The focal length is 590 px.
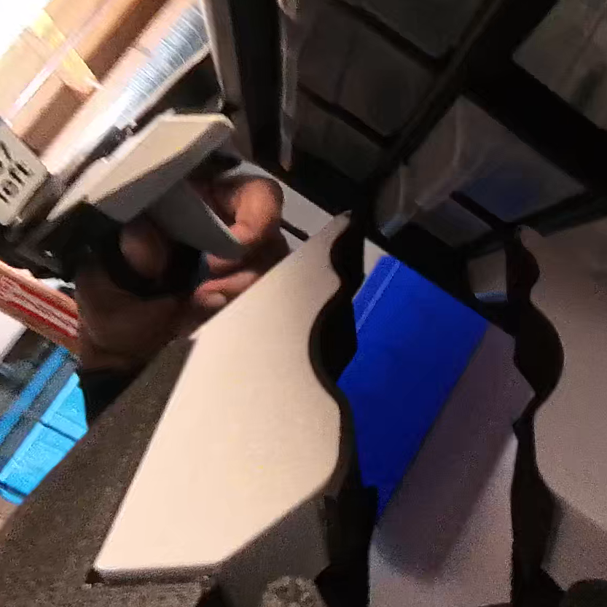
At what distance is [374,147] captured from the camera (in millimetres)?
187

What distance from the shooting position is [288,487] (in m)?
0.074

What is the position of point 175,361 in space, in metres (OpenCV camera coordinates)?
(-0.018, 0.009, 0.097)

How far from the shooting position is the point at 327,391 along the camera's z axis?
0.087m

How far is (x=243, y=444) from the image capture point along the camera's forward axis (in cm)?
8.1

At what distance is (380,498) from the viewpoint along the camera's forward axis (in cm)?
49.5

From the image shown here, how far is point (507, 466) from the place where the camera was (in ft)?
1.103

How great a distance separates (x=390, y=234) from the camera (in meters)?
0.230

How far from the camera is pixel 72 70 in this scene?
4.598 metres

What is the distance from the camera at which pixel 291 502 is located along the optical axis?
0.236 feet
